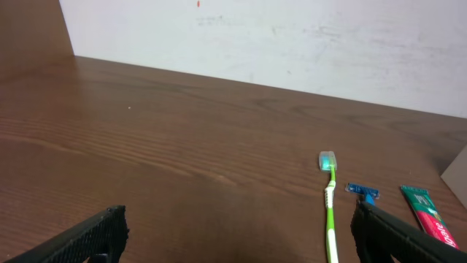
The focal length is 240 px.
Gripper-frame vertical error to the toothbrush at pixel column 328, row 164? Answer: The TCP, moving up or down in the end effector's frame to center on the toothbrush at pixel column 328, row 164, needs to go 127 millimetres down.
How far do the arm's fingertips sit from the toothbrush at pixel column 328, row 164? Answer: Around 296 millimetres, I'd say.
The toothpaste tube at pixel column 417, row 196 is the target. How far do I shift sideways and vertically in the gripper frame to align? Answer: Move the gripper 246 millimetres to the right and 145 millimetres down.
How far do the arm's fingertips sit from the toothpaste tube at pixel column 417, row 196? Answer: Around 334 millimetres, I'd say.
